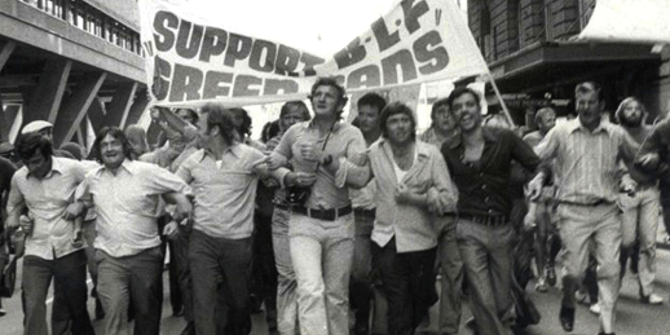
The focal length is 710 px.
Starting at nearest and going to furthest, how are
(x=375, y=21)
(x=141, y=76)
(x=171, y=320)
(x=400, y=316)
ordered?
(x=400, y=316)
(x=375, y=21)
(x=171, y=320)
(x=141, y=76)

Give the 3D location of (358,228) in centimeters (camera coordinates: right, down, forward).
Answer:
(20, 51, 589)

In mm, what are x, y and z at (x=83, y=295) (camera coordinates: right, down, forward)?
(-1897, 966, 5367)

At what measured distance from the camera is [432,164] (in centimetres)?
495

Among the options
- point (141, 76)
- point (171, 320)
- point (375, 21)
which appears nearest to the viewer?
point (375, 21)

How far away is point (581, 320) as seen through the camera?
20.3 ft

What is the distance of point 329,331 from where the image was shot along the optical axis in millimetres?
4966

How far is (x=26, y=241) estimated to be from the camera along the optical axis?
17.3 feet

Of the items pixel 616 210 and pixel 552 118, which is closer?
pixel 616 210

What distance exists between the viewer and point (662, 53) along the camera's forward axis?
1221 centimetres

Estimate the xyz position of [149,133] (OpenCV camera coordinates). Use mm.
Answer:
(-2143, -388, 8224)

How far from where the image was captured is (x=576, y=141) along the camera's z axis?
5.45 meters

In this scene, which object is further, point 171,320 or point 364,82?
point 171,320

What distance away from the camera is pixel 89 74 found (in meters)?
29.6

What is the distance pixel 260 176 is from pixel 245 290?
0.85 meters

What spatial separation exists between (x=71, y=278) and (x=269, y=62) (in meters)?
2.39

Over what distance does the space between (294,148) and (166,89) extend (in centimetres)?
169

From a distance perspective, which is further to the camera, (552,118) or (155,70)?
(552,118)

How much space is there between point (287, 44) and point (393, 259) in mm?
2278

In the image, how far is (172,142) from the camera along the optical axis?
707 centimetres

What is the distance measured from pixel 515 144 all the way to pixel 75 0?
2749 centimetres

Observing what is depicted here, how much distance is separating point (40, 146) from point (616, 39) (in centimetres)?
424

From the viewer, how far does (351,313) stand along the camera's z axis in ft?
23.3
